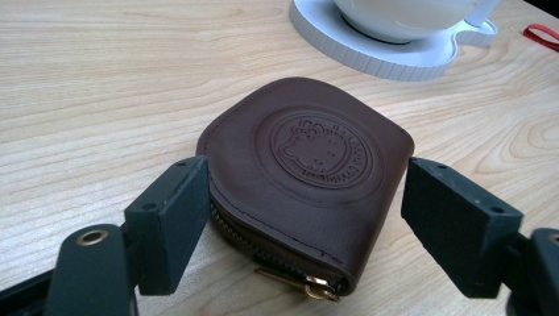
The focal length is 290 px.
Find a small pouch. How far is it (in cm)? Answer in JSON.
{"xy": [307, 154], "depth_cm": 12.9}
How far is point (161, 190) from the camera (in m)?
0.074
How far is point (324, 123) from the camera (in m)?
0.146
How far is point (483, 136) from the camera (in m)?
0.219
